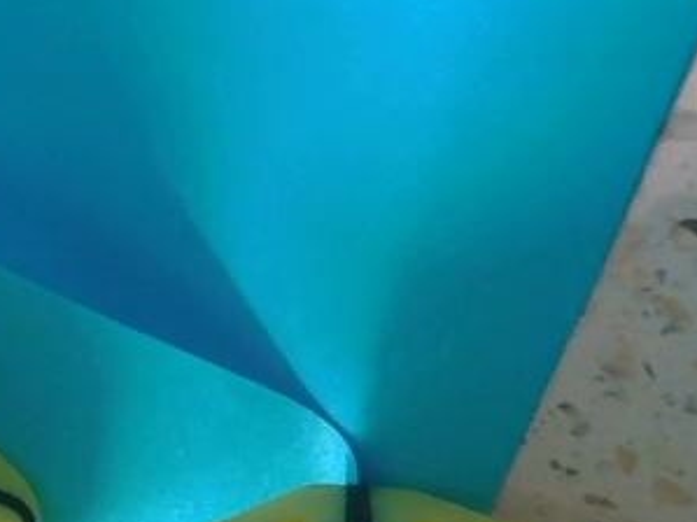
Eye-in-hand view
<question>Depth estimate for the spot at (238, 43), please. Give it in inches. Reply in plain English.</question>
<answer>From the lens, the spot at (238, 43) is about 3.5 in away.</answer>
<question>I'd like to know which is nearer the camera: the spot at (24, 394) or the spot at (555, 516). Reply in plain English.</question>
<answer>Between the spot at (555, 516) and the spot at (24, 394), the nearer to the camera turns out to be the spot at (555, 516).</answer>
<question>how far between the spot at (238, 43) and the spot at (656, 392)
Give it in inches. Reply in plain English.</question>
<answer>The spot at (656, 392) lies at a distance from the spot at (238, 43) of about 2.0 in.</answer>
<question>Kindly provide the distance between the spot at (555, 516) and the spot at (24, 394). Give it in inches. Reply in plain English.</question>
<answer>Taking depth into account, the spot at (555, 516) and the spot at (24, 394) are 2.7 in apart.</answer>
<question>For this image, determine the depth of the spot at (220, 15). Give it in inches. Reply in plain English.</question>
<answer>The spot at (220, 15) is at a depth of 3.5 in.</answer>
